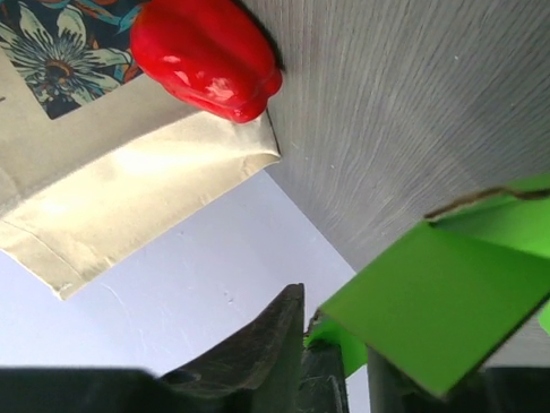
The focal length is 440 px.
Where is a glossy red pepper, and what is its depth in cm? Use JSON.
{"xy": [196, 42], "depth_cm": 26.2}
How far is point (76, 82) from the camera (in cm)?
34.0
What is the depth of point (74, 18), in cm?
34.4
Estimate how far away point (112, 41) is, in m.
0.35
